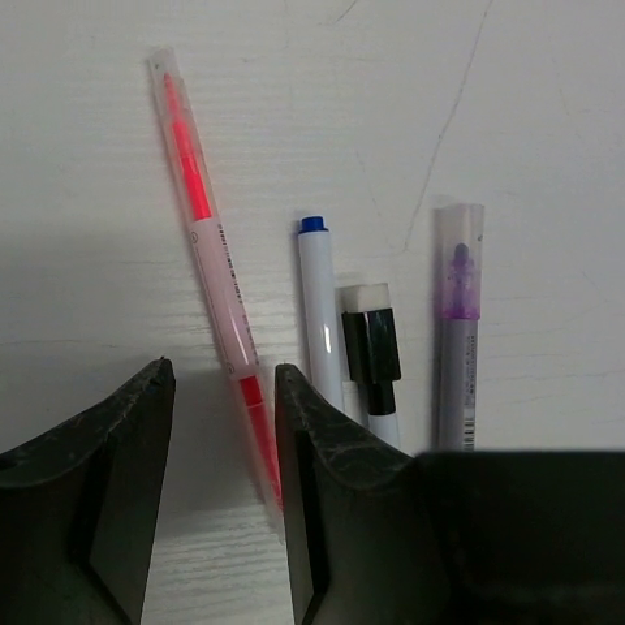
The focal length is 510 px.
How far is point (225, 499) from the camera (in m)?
0.158
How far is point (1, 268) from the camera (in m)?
0.146
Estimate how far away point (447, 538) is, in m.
0.033
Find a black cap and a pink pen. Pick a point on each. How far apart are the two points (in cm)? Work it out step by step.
Black cap: pixel (369, 345), depth: about 15.9 cm
Pink pen: pixel (211, 267), depth: about 15.4 cm
Offset in the image plane: about 5.4 cm
Depth offset = 15.9 - 15.4 = 0.5 cm
Total distance = sqrt(offset in the image plane^2 + depth offset^2) = sqrt(5.4^2 + 0.5^2) = 5.4 cm
